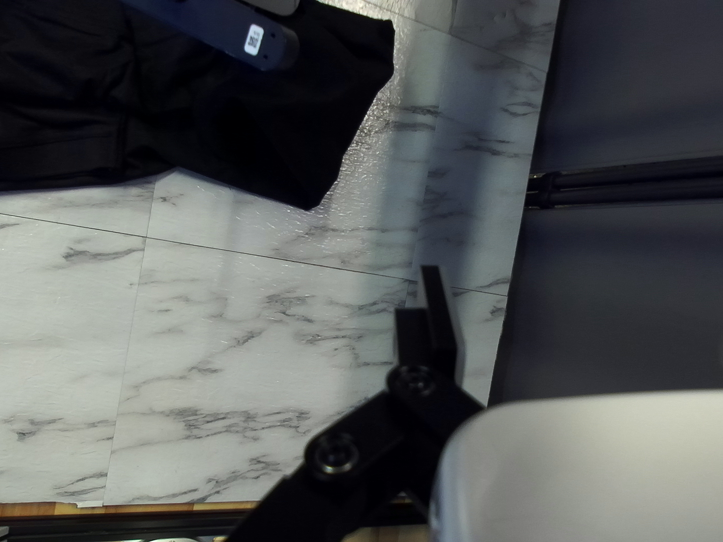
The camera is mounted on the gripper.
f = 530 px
Find the depth of the spot at pixel [195, 353]. In centimeters, please.
56.3 centimetres
How far off is the spot at pixel [344, 520] from the spot at pixel [678, 506]? In centimeters, please.
5.3 centimetres
In this picture, how far from the camera is the spot at pixel [678, 506]? In centimeters, please.
6.1 centimetres
What's the distance from my viewpoint to the spot at pixel [666, 210]? In centimeters, please.
56.3 centimetres
how far between the spot at pixel [284, 40] and the spot at pixel [161, 61]
In centimeters, please.
21.5 centimetres
The spot at pixel [344, 520] — depth? In centimeters, please.
9.1 centimetres
